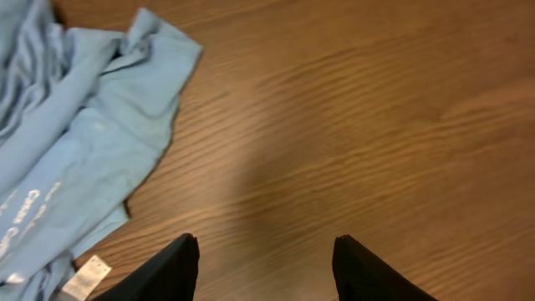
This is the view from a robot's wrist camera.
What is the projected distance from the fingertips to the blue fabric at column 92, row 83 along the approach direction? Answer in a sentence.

Projected onto the approach axis, the distance from the fingertips to the blue fabric comes to 22.9cm.

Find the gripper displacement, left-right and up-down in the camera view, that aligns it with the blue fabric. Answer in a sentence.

The gripper is lined up with the blue fabric once it moves 19.3cm left and 1.4cm up.

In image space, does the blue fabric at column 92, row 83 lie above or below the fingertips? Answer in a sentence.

The blue fabric at column 92, row 83 appears above the fingertips in the photo.

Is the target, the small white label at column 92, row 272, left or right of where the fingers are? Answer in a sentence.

The small white label at column 92, row 272 is positioned to the gripper's left.

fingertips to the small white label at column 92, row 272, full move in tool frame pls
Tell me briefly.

Move 19.9cm left, 18.6cm down and 14.8cm forward.

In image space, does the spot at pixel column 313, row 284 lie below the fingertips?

Yes.

